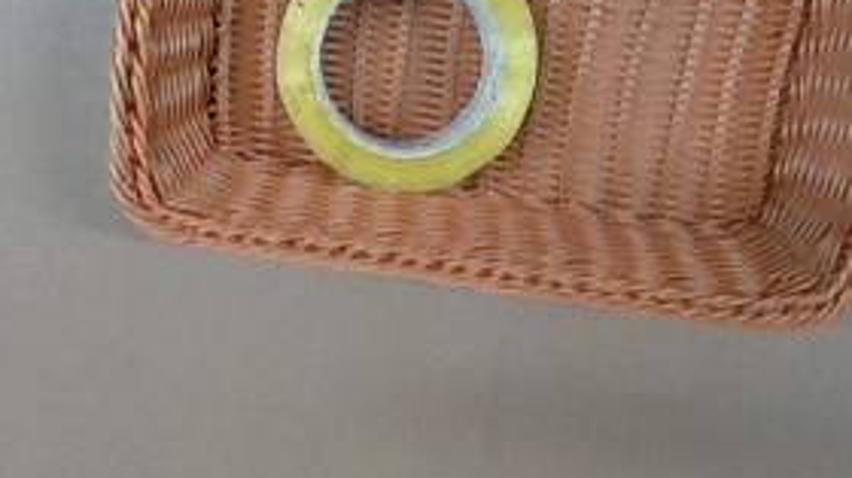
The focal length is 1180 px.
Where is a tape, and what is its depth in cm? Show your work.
Pixel: (424, 162)
Opposite edges: (278, 59), (537, 59)
Size in pixels = 537 - 278 = 259 px
Actual size ~ 11.7 cm
Depth = focal length * actual size / size in pixels = 1180 * 11.7 / 259 = 53.3 cm
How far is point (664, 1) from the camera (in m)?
0.552
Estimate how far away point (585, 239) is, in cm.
56.4
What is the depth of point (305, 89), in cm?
53.6
